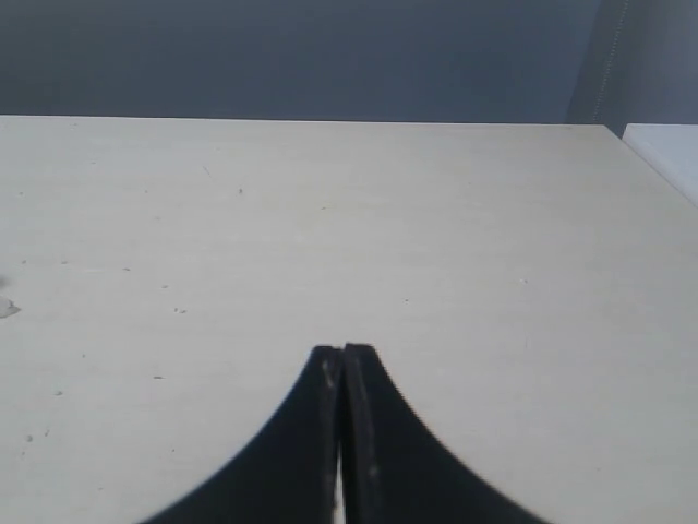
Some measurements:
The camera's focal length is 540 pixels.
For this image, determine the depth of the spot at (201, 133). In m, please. 0.630 m.
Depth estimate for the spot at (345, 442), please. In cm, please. 9.6 cm.
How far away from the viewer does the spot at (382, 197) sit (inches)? 20.6 in.
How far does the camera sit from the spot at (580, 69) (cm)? 87.5 cm.
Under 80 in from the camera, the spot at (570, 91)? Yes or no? Yes.
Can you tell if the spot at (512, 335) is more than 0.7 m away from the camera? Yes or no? No.
